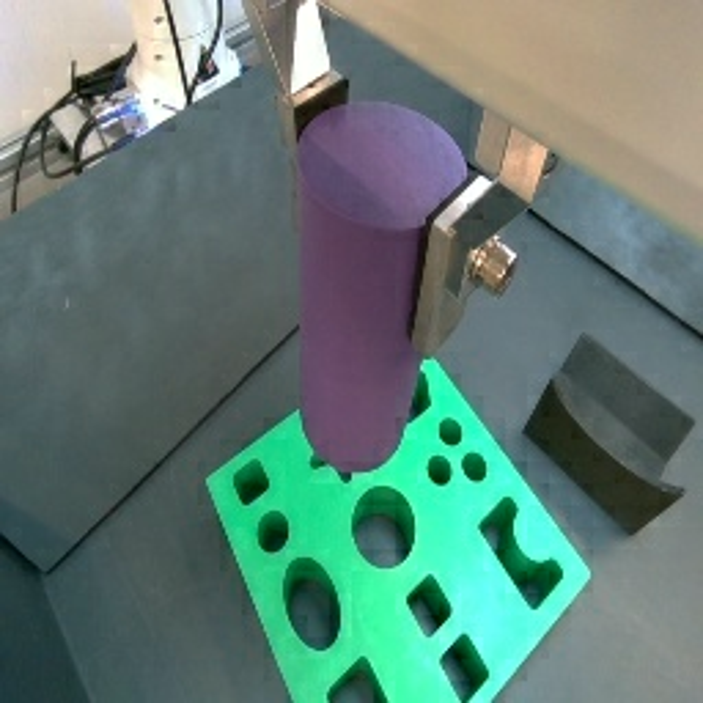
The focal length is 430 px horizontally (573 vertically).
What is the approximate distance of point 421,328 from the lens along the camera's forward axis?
0.420ft

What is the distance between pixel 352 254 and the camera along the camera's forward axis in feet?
0.380

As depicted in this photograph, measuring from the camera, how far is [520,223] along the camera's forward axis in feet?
1.972

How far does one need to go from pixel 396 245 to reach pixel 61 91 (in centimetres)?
85.3

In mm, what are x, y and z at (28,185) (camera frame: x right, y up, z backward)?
(-476, 192, -645)

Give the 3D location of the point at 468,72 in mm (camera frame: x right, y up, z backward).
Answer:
(20, 34, -68)

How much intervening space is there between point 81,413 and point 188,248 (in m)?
0.153

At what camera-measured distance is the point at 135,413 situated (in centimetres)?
41.2

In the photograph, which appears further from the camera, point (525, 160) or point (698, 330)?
point (698, 330)

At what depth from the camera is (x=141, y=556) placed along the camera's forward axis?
39.3 centimetres

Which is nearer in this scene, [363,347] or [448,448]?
[363,347]

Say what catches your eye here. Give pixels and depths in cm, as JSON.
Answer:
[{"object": "green block", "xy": [564, 569], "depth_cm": 34.2}, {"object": "tall smooth purple cylinder", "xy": [366, 303], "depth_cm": 12.5}]

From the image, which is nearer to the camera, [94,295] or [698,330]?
[94,295]

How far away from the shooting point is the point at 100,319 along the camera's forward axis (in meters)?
0.389

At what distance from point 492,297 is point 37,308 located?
479 mm

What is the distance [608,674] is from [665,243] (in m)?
0.376

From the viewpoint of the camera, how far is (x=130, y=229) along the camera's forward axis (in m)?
0.402

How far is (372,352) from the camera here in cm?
13.7
